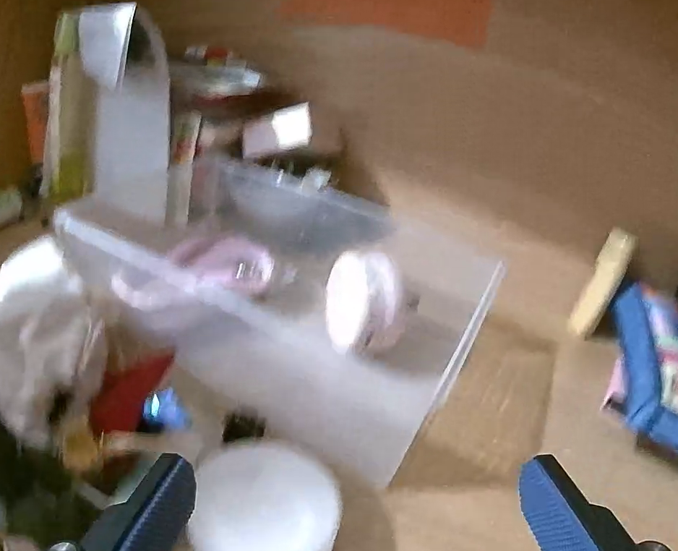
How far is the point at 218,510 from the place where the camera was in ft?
0.497

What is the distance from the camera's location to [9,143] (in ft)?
1.338

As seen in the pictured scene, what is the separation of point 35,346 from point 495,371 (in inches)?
11.33

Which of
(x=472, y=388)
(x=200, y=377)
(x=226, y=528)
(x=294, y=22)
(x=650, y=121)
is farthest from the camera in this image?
(x=294, y=22)

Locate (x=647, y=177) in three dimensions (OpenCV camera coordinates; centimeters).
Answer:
(27.5, -10.0, 32.9)

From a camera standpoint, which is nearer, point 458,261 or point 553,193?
point 458,261

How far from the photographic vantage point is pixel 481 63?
361mm

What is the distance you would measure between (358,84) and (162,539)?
42.3 cm

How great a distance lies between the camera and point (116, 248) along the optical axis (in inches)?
8.94

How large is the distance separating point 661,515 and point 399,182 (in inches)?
14.58

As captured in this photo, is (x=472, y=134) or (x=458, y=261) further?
(x=472, y=134)

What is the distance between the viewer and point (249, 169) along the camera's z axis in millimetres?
357

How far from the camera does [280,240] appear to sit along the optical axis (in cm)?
37.4

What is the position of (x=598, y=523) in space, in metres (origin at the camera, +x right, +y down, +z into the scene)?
(0.052, 0.047, 0.068)

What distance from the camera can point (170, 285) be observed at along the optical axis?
0.713 feet

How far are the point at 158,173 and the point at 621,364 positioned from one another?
38.7 cm

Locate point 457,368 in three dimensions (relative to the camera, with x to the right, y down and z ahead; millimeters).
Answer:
(52, 40, 186)

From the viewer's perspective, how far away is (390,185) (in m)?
0.445

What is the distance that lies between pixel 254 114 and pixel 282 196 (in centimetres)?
12.3

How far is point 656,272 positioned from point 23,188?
0.703 meters

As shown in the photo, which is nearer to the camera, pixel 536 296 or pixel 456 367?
pixel 456 367

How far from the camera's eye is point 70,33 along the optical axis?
34.2cm

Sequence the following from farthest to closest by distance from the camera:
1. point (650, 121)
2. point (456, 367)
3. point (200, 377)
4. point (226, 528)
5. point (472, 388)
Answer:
point (650, 121) → point (472, 388) → point (200, 377) → point (456, 367) → point (226, 528)
